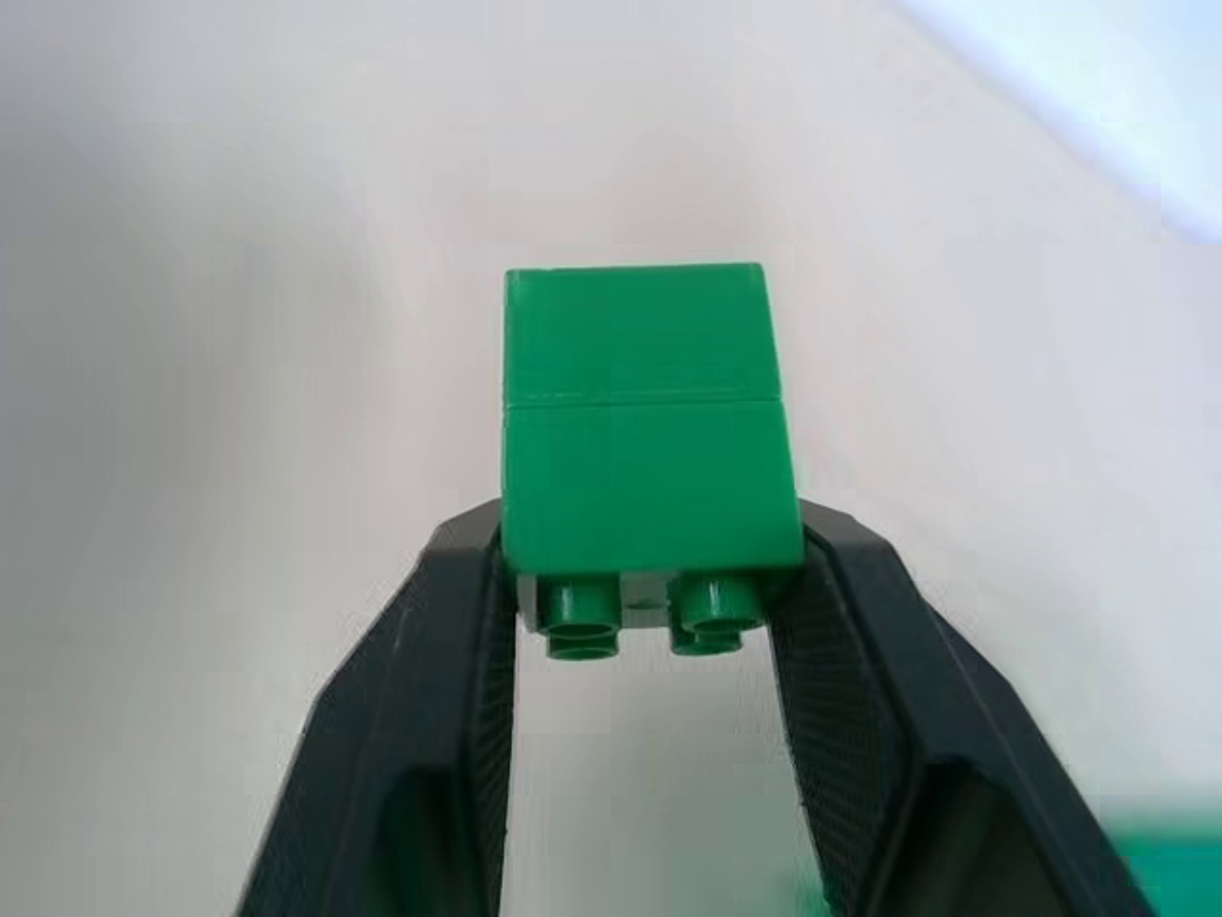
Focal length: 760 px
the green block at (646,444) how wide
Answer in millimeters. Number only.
31
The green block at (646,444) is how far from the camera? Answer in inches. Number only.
3.2
